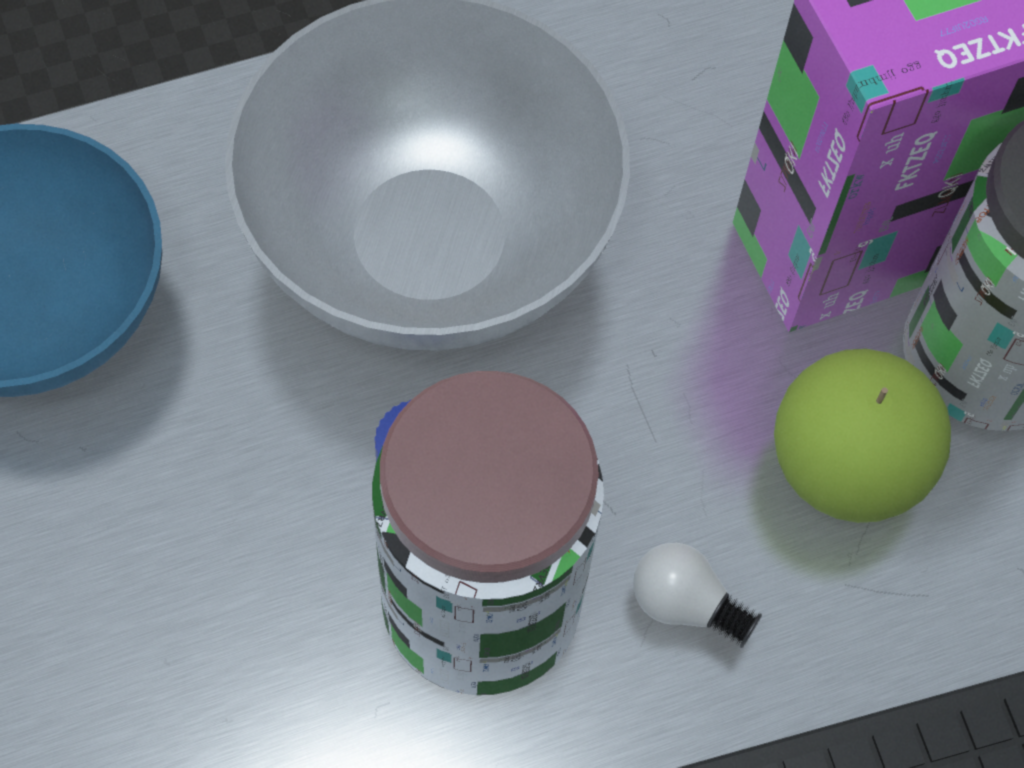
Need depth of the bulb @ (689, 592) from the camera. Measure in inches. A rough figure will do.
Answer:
29 inches.
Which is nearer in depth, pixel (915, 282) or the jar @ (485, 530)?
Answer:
The jar @ (485, 530).
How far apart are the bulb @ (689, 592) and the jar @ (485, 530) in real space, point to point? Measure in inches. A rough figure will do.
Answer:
6 inches.
